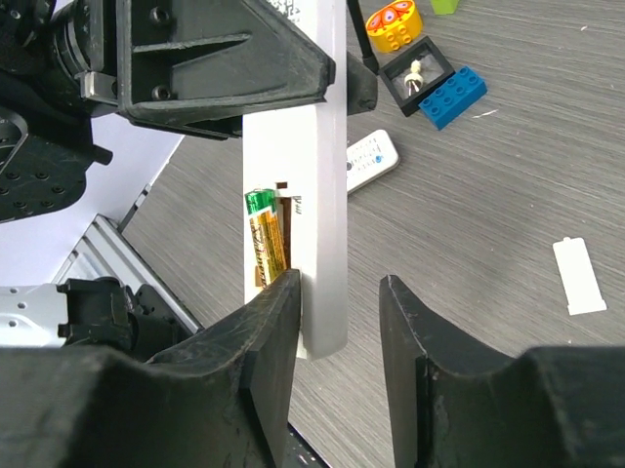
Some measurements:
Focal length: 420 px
Q1. Can you tell how far the white battery cover near (579,277) is from the camera? Roughly is fine. Say it as you would aloud.
A1. Thirty-three centimetres

Q2. is the orange toy near (394,24) behind the surface at (467,386) depth-wise
A2. Yes

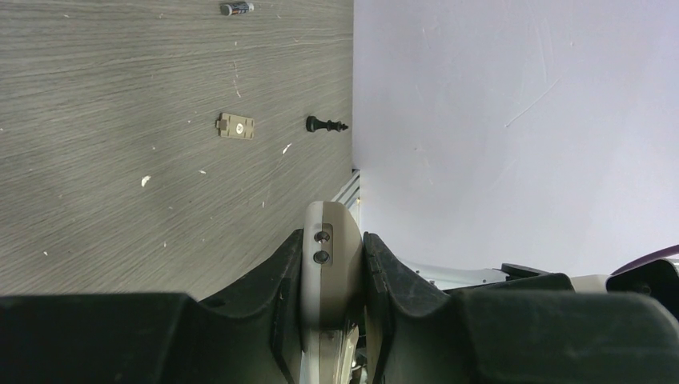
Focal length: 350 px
Q3. Can you tell how far the beige battery cover near (235,126) is from the camera? Roughly is fine. Say it as you would aloud.
A3. Thirty-seven centimetres

Q4. is the surface at (78,229) behind the surface at (395,89) depth-wise
A4. No

